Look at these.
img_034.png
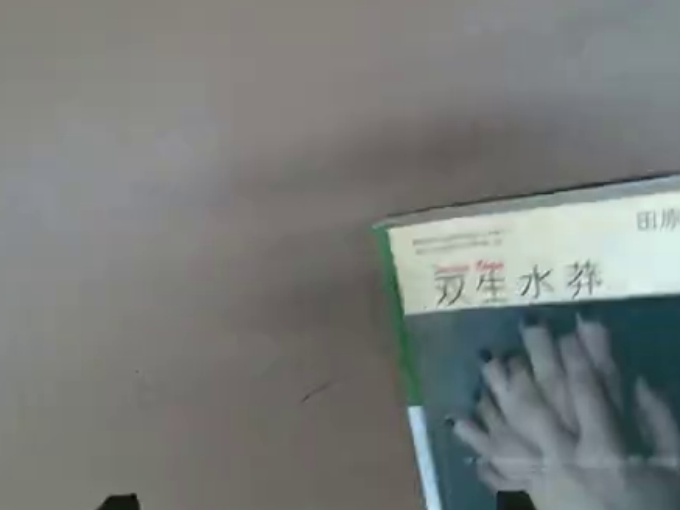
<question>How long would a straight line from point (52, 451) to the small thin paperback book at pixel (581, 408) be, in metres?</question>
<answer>0.434 m</answer>
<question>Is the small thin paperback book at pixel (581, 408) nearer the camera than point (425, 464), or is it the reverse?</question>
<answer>the small thin paperback book at pixel (581, 408)</answer>
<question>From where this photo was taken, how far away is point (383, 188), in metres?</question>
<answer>0.379 m</answer>
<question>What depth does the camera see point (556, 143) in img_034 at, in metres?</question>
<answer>0.345 m</answer>
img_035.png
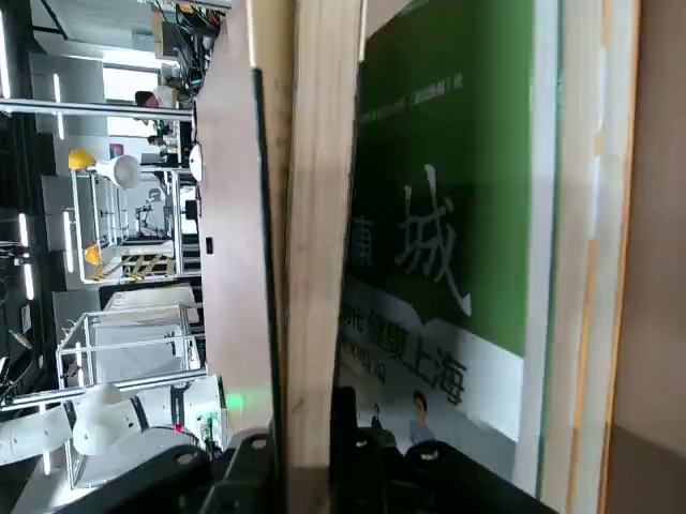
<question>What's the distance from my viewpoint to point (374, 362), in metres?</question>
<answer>0.200 m</answer>
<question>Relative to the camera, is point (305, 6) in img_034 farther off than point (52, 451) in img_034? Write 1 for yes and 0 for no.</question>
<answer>0</answer>
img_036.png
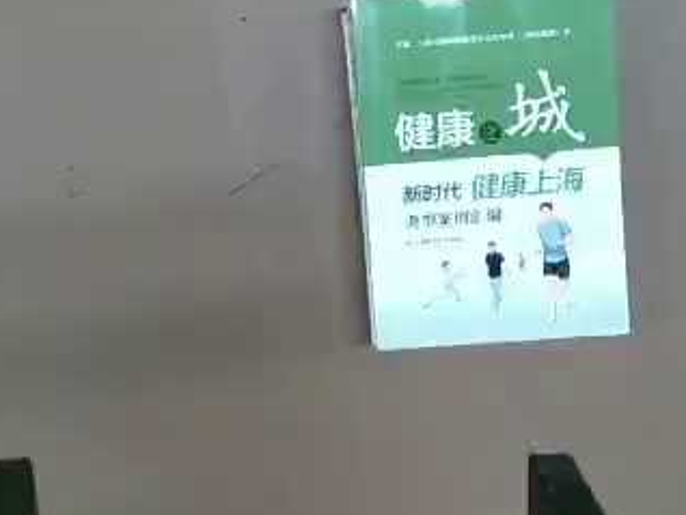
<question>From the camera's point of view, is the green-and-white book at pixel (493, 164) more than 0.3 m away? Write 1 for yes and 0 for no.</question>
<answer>1</answer>
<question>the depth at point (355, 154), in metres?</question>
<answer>0.594 m</answer>
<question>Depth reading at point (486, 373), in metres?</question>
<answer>0.628 m</answer>
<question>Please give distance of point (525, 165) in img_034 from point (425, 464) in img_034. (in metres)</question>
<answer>0.192 m</answer>
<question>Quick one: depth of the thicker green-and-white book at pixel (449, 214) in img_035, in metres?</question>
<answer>0.139 m</answer>
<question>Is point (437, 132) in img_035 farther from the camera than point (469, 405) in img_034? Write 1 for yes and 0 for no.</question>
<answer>0</answer>
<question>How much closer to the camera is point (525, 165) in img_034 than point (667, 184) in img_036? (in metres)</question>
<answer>0.249 m</answer>
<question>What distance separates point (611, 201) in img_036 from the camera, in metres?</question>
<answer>0.562 m</answer>
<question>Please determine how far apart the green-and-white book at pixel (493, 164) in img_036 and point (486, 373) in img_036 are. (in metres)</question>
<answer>0.164 m</answer>
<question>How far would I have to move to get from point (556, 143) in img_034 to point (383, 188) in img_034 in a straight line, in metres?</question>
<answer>0.105 m</answer>
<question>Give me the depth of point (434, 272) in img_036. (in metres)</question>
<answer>0.571 m</answer>
